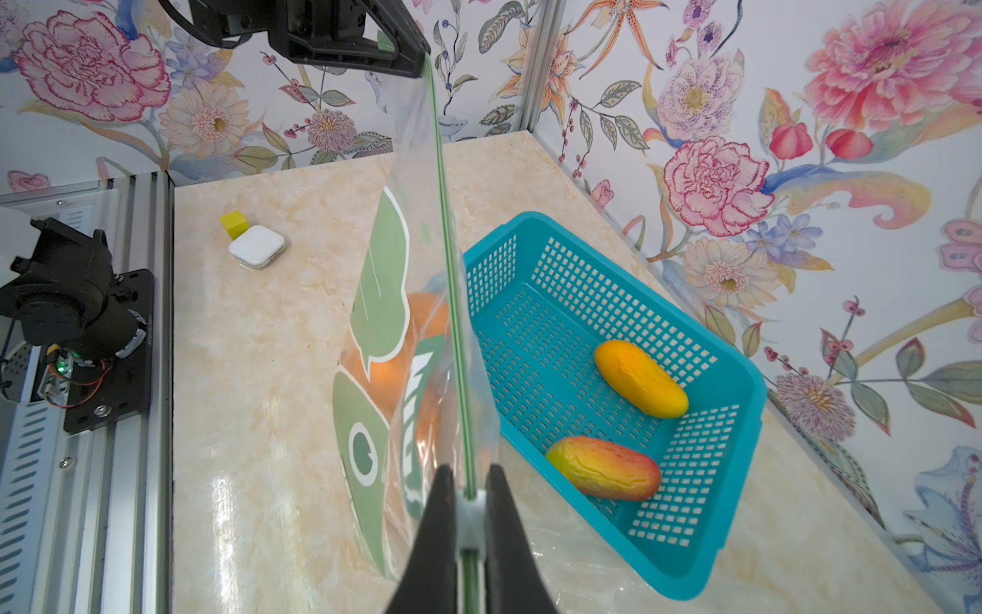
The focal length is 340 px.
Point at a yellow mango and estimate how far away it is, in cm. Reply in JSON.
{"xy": [632, 374], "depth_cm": 42.6}
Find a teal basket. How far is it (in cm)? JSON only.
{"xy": [554, 299], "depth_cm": 52.5}
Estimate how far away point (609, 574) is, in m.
0.35
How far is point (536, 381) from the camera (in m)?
0.46
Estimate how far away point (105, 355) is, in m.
0.39
